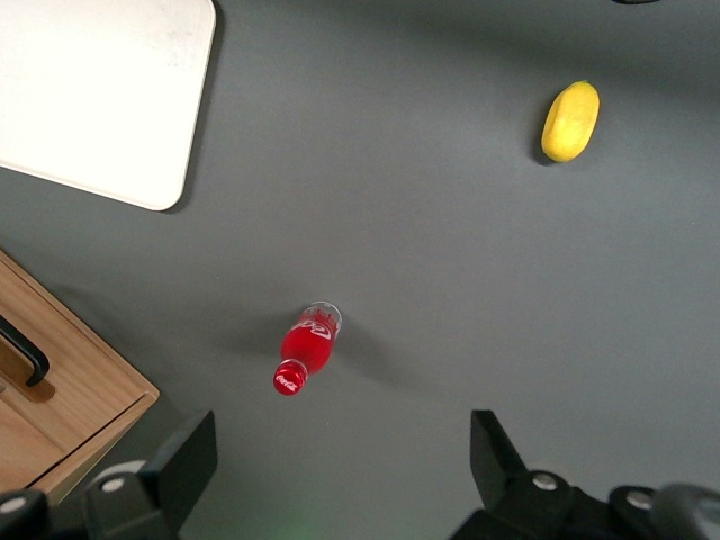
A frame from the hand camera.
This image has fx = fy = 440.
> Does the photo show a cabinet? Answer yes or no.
Yes
